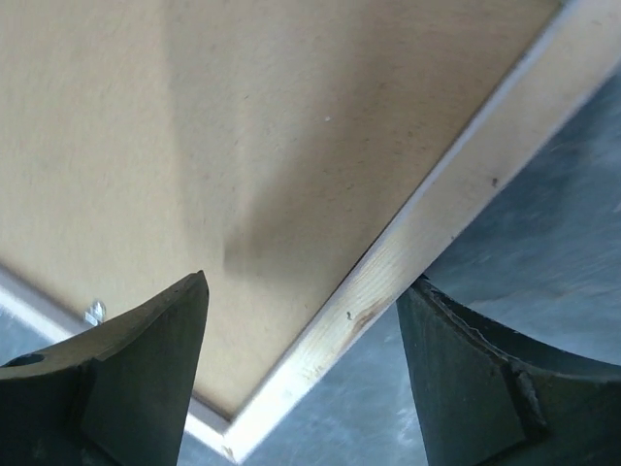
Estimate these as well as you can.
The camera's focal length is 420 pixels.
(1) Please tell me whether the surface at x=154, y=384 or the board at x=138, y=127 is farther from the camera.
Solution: My answer is the board at x=138, y=127.
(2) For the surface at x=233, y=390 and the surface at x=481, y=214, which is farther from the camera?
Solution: The surface at x=233, y=390 lies farther out.
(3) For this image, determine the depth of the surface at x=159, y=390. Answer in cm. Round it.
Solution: The surface at x=159, y=390 sits about 10 centimetres away.
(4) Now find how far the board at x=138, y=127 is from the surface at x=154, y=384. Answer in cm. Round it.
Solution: 10 centimetres
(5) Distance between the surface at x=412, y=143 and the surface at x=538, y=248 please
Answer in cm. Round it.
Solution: Around 5 centimetres.
